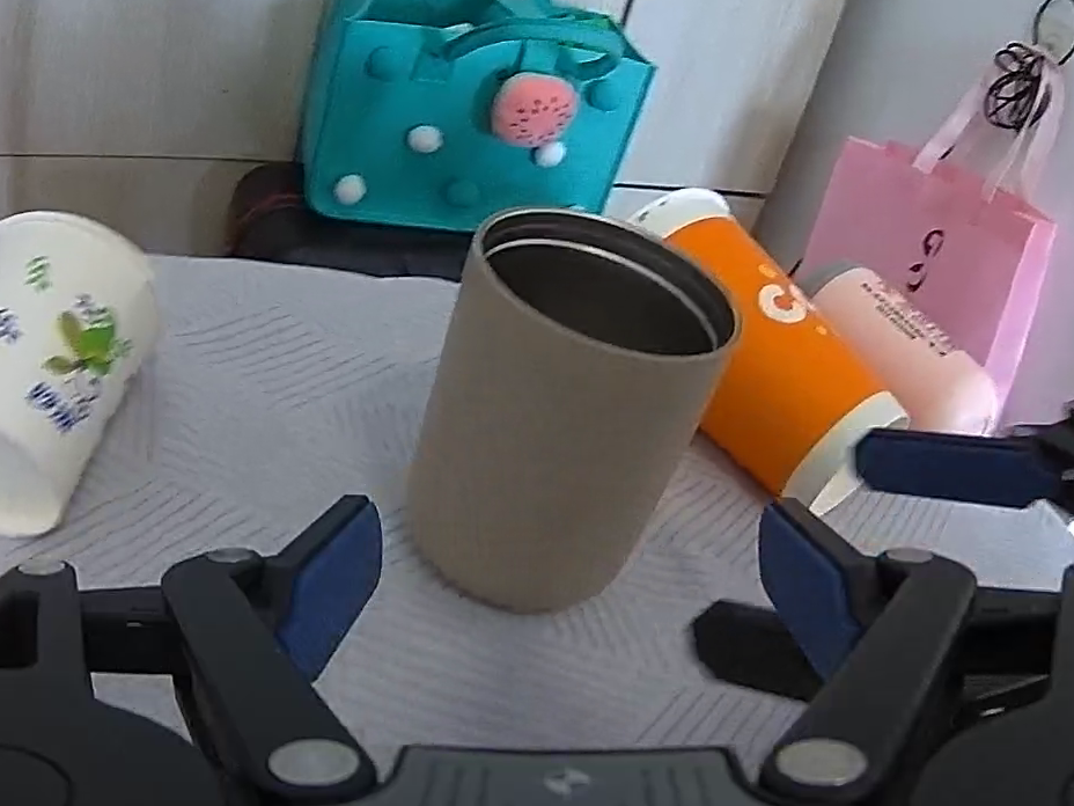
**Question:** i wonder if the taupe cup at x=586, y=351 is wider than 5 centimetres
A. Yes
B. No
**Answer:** A

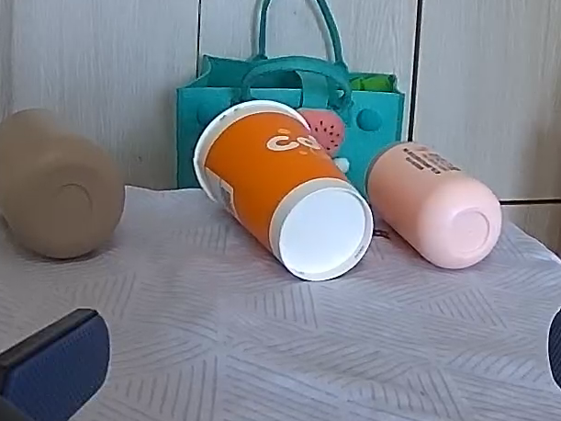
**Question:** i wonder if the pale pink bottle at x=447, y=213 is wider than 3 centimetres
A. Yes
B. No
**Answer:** A

